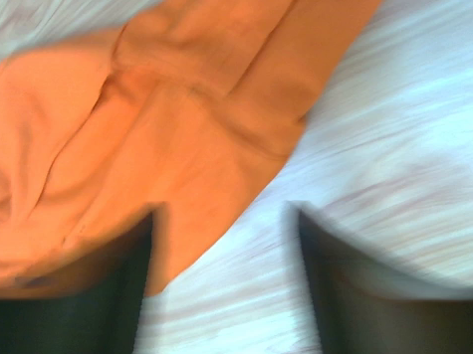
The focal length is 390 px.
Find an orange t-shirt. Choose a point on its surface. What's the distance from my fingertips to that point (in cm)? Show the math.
Where the fingertips would meet: at (226, 212), depth ≈ 14.9 cm
Orange t-shirt: at (164, 121), depth ≈ 24.1 cm
Ahead = object depth - fingertip depth = 24.1 - 14.9 = 9.2 cm
Right of the fingertips ≈ -3.9 cm
Down from the fingertips ≈ -4.4 cm
Straight-line distance = √(ahead² + right² + down²) = √(9.2² + (-3.9)² + (-4.4)²) = 10.9 cm
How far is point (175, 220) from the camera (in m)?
0.26
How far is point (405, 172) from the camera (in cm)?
20.7
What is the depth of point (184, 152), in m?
0.24
